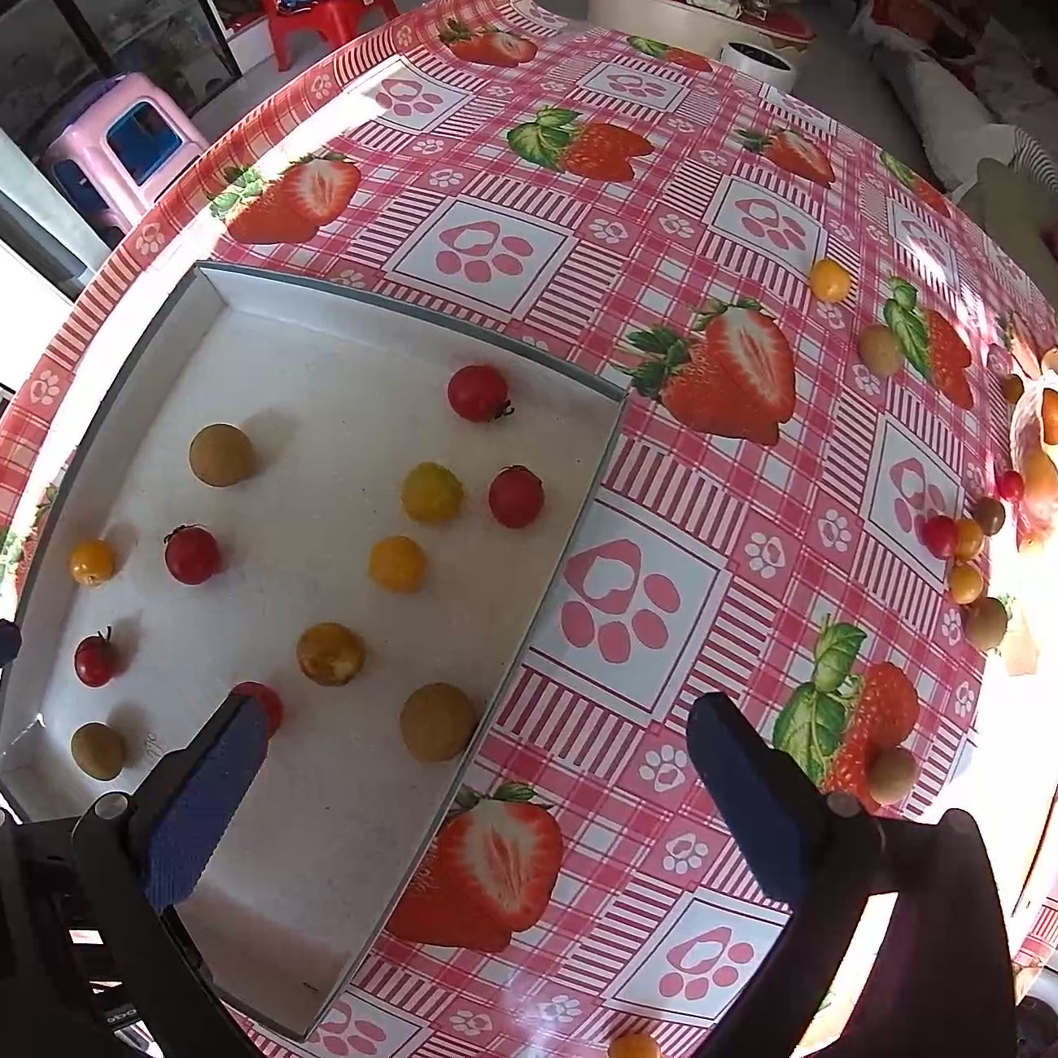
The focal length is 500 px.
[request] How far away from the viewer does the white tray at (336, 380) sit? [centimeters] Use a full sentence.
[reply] The white tray at (336, 380) appears at a camera distance of 20 centimeters.
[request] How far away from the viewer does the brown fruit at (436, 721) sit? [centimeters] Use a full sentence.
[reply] The brown fruit at (436, 721) appears at a camera distance of 16 centimeters.
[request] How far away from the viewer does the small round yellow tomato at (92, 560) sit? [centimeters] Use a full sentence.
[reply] The small round yellow tomato at (92, 560) appears at a camera distance of 18 centimeters.
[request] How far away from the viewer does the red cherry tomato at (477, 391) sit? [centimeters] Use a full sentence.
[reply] The red cherry tomato at (477, 391) appears at a camera distance of 18 centimeters.
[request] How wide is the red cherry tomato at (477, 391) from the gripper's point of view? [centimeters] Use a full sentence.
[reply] The breadth of the red cherry tomato at (477, 391) is about 2 centimeters.
